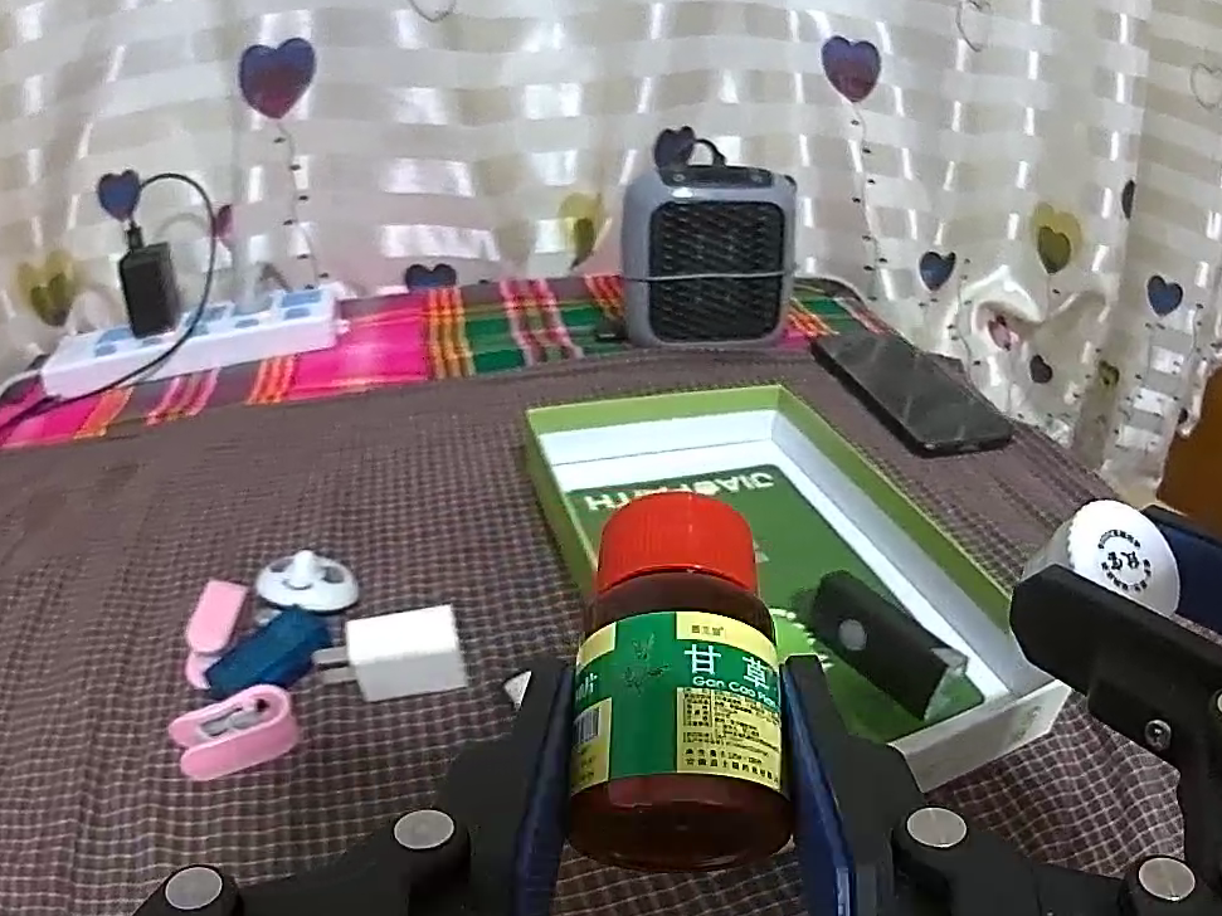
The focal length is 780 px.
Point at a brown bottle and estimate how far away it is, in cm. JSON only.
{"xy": [675, 780], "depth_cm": 8.4}
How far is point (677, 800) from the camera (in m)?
0.083
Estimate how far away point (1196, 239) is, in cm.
70.5
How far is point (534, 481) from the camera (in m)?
0.376
